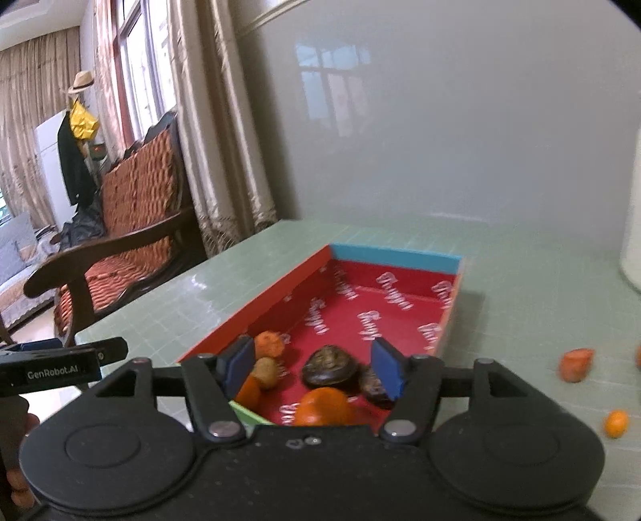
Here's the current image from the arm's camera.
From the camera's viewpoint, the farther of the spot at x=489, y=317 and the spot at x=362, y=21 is the spot at x=362, y=21.
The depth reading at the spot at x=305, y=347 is 288 mm.
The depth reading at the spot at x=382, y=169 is 538 mm.
